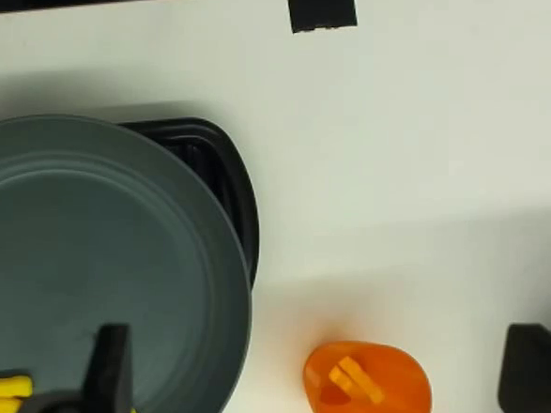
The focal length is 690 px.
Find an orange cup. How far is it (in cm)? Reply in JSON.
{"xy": [368, 388], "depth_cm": 43.9}
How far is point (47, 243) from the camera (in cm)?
47.3
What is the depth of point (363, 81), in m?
0.504
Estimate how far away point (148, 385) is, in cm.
48.1
